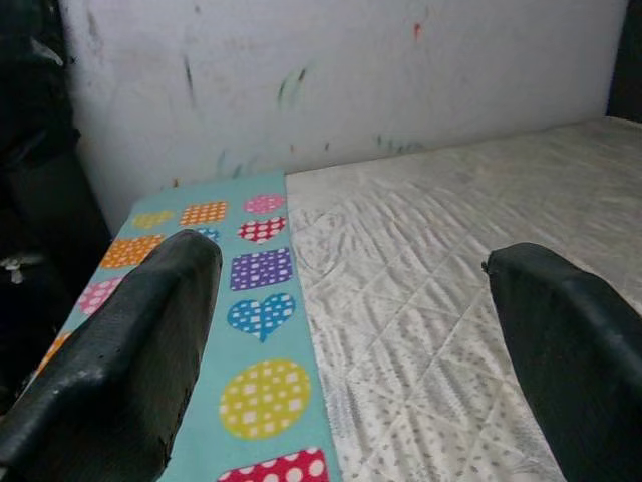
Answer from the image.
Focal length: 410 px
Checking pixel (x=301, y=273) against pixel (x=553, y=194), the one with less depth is pixel (x=301, y=273).
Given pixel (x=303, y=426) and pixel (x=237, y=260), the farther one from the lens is pixel (x=237, y=260).
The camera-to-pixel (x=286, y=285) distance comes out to 31.9 inches.
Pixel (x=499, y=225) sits 35.6 inches from the camera.
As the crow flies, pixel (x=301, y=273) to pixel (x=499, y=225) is 17.8 inches.
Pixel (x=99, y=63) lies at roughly 45.7 inches from the camera.
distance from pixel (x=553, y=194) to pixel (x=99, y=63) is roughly 50.5 inches
